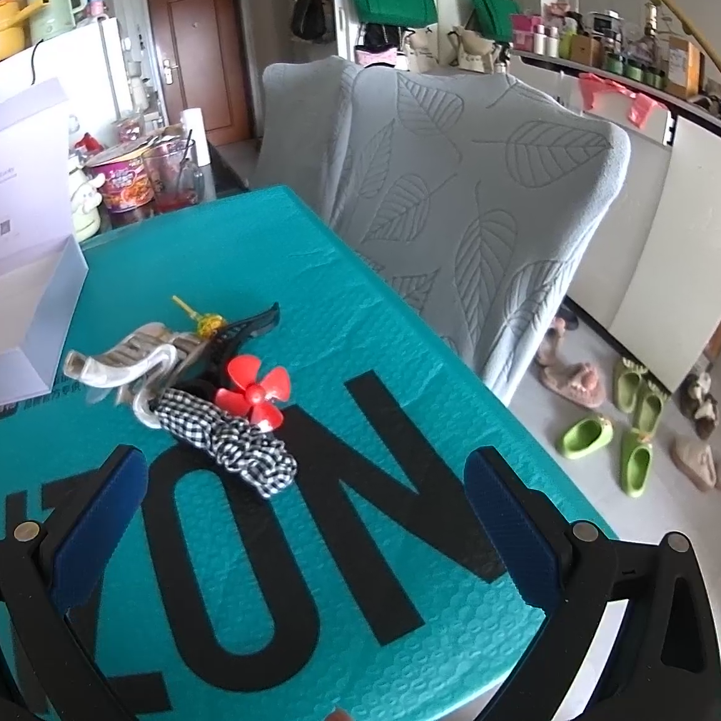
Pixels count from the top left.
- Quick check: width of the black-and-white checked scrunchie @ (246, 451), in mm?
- Close to 29 millimeters.
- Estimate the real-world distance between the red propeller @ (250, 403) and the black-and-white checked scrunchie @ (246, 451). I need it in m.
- ~0.045 meters
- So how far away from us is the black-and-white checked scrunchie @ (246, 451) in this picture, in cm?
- The depth is 20.4 centimeters.
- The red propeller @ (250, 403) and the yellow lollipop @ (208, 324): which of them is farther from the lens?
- It would be the yellow lollipop.
